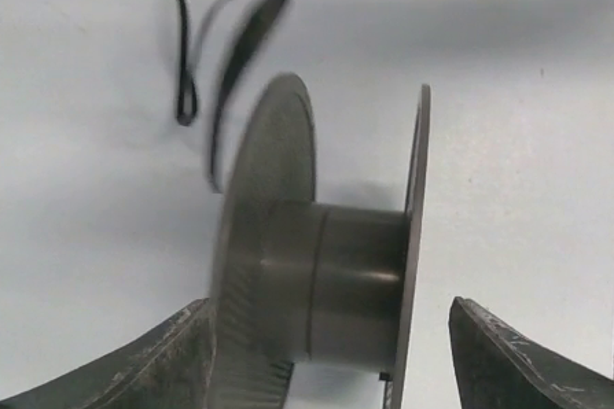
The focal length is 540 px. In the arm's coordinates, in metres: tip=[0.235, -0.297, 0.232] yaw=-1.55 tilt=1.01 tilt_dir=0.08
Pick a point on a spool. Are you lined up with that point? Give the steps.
Spool: pixel (313, 280)
Where the gripper would land if lowered vertically: (354, 312)
Error right in the image ~ -0.017 m
Error up in the image ~ 0.013 m
Image right, in the arm's axes = (cos(yaw), sin(yaw)) = (cos(-1.55), sin(-1.55)) = (0.021, -1.000)
Image up, in the arm's axes = (-sin(yaw), cos(yaw)) = (1.000, 0.021)
Move = error right * image right + error up * image up = -0.017 * (0.021, -1.000) + 0.013 * (1.000, 0.021) = (0.013, 0.017) m
Goal = tip + move = (0.235, -0.297) + (0.013, 0.017) = (0.248, -0.280) m
Distance to move = sqrt(0.013**2 + 0.017**2) = 0.021 m
Lined up (within 0.02 m)? 0.021 >= 0.02, so no
